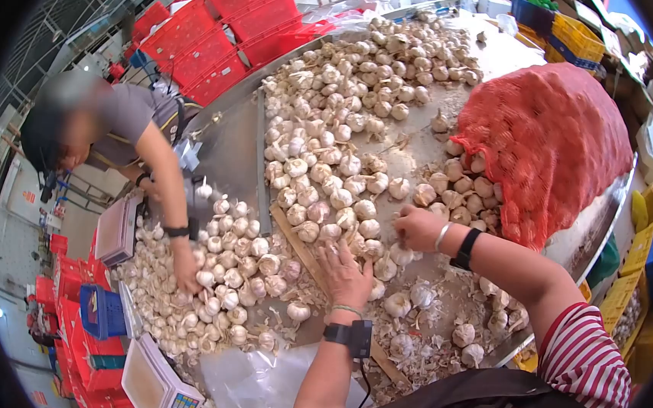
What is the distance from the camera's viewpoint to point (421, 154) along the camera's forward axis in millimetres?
582

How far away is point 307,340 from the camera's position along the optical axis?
0.480 meters

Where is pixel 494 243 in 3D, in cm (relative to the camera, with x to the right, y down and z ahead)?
(26.1, 6.0, 29.2)

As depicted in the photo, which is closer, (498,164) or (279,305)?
(498,164)

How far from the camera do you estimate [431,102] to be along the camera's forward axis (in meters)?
0.616

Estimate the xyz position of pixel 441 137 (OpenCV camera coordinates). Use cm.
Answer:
(31.5, -18.4, 57.2)

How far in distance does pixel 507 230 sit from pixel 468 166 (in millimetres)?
188

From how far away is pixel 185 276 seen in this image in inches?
20.41

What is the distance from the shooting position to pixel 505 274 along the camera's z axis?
10.42 inches

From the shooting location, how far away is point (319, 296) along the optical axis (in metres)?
0.516

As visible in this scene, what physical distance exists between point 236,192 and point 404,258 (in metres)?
0.532

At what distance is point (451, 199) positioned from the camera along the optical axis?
45.6cm

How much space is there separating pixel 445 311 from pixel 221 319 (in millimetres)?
554

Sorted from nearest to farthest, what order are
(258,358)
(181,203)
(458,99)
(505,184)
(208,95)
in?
(505,184)
(258,358)
(181,203)
(458,99)
(208,95)

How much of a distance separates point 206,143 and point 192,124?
13.2cm

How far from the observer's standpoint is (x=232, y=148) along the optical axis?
82.8cm

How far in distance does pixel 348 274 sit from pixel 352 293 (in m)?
0.040

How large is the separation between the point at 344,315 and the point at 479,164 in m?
0.439

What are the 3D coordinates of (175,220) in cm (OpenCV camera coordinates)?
(-38.1, 4.0, 50.1)

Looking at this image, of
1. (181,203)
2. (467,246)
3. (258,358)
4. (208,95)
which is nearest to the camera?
(467,246)

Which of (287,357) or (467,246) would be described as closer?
(467,246)

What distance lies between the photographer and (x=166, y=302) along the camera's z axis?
1.800 ft

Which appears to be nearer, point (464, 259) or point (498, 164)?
point (464, 259)
